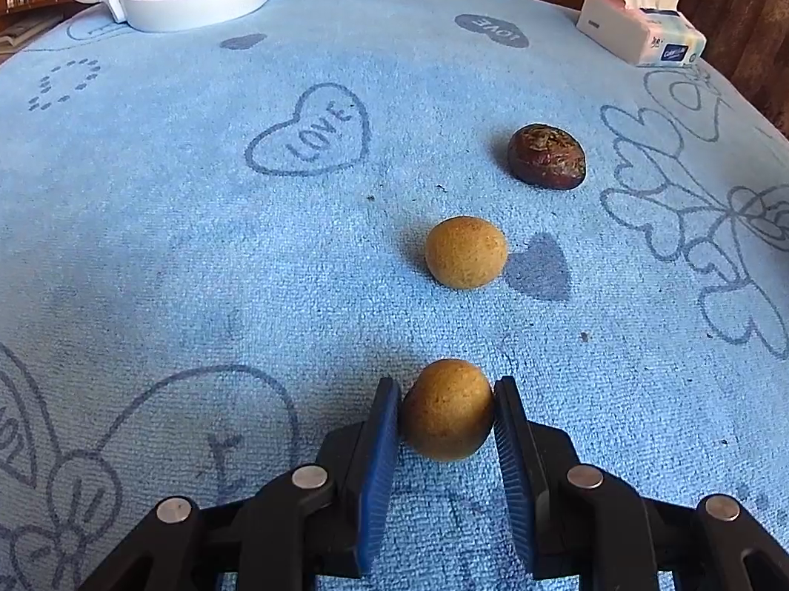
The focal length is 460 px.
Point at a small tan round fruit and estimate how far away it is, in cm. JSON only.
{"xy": [444, 418], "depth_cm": 11.0}
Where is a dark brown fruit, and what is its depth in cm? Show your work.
Location: (547, 158)
Edge pixels: (507, 148), (585, 164)
Apparent span = √((585 - 507)² + (164 - 148)²) = 80 px
Actual span ≈ 3.9 cm
Distance = focal length × actual span / apparent span = 460 × 3.9 / 80 = 22.4 cm
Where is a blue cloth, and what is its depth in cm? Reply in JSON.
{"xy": [148, 268], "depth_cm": 14.1}
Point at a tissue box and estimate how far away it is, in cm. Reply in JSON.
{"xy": [658, 37], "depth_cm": 37.4}
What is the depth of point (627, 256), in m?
0.200
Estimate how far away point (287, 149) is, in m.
0.199
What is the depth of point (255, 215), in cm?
16.8
